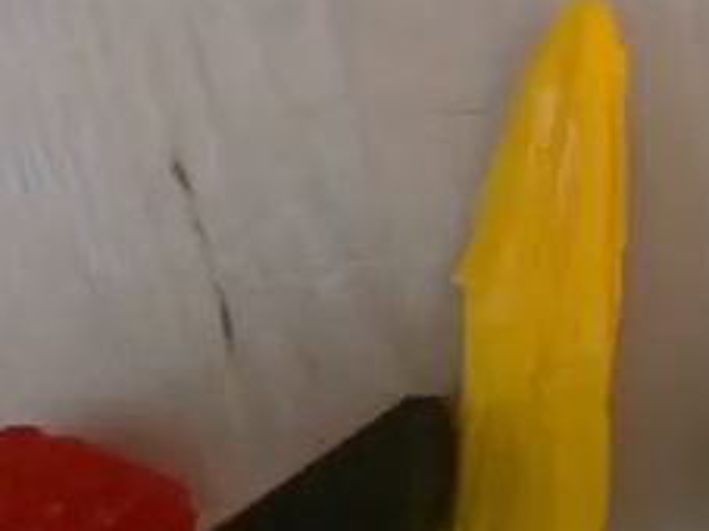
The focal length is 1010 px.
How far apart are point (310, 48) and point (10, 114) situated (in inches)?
1.24

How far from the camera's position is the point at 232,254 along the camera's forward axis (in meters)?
0.105

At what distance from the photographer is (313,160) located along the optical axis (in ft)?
0.339

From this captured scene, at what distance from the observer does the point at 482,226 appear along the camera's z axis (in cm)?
9.7

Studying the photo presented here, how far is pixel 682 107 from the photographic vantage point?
9.5 centimetres

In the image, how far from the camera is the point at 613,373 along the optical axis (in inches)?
3.82

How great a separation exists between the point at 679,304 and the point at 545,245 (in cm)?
1.5

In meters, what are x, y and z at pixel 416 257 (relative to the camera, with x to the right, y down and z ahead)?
(0.007, -0.001, 0.101)

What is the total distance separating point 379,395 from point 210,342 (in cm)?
1.8

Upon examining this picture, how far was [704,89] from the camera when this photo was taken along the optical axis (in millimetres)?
94

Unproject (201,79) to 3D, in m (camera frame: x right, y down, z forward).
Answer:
(-0.015, -0.019, 0.106)

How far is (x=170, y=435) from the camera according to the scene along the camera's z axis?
10.7 cm

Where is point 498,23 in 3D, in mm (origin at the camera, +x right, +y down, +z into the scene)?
(14, -24, 99)

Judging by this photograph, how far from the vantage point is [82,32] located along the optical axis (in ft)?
0.355

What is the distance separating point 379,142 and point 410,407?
0.026 m

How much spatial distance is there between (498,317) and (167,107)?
40 millimetres

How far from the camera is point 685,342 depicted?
0.095 meters
